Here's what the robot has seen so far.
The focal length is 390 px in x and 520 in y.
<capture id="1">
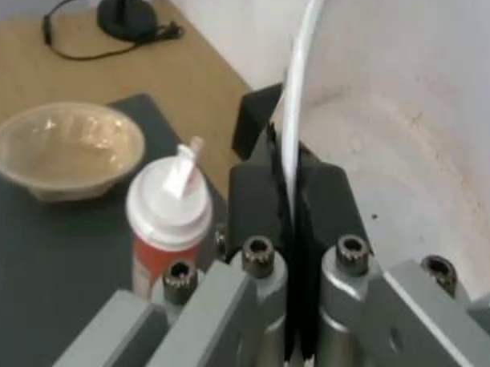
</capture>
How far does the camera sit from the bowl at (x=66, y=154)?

62.0 centimeters.

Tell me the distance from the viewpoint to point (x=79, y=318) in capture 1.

50.9 centimeters.

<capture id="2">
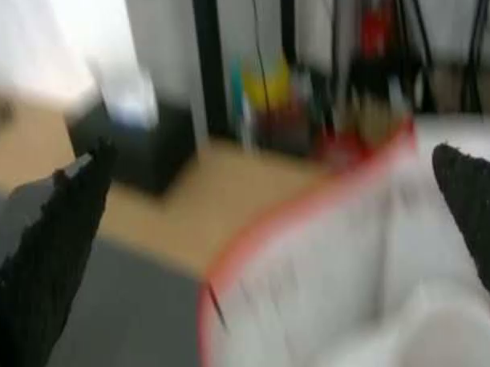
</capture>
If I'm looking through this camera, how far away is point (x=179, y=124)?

69.2 centimeters.

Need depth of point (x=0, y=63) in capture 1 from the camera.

73.2 centimeters.

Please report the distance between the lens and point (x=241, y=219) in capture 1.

10.0 centimeters.

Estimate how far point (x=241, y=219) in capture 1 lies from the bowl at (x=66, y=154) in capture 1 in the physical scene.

59.4 centimeters.

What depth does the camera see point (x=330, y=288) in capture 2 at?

20.5 centimeters.

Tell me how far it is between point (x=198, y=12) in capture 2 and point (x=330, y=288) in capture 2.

70.6 centimeters.

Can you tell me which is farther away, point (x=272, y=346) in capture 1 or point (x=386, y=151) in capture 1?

Point (x=386, y=151) in capture 1.

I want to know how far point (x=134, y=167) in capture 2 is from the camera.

66.6 centimeters.

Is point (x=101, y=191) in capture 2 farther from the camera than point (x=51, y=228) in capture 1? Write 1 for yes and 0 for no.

0

